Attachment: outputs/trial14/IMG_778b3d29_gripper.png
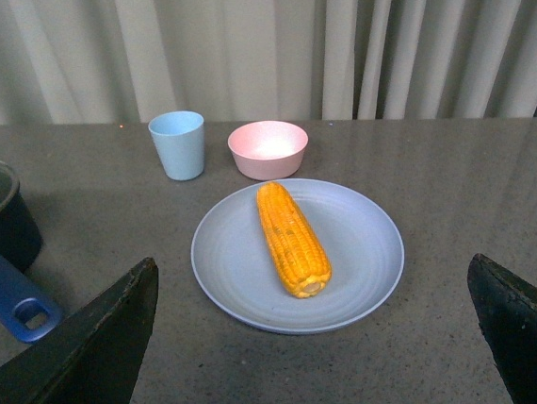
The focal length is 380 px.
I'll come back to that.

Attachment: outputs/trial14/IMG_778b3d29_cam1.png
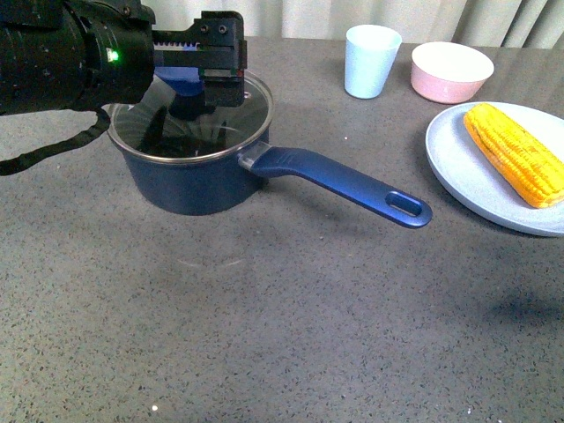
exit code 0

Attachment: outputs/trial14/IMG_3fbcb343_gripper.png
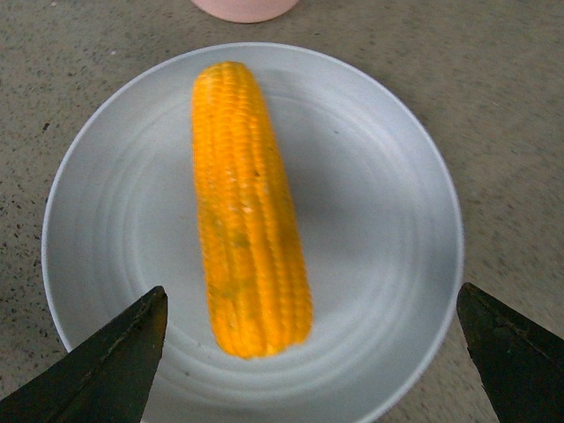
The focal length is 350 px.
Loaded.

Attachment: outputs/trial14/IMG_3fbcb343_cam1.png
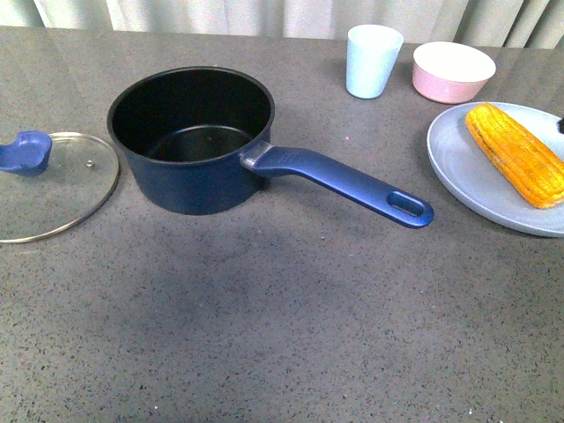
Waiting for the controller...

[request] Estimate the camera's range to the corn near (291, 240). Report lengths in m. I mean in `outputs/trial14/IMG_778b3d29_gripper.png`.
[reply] The corn near (291, 240) is at a depth of 0.374 m.
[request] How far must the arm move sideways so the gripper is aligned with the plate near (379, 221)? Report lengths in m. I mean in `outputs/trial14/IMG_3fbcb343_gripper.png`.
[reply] To line the gripper up with the plate near (379, 221), it needs to move 0.049 m to the right.
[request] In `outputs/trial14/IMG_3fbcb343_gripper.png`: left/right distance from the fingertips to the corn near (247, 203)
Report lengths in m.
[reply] The arm's lateral step to align the jaws with the corn near (247, 203) is 0.024 m to the left.
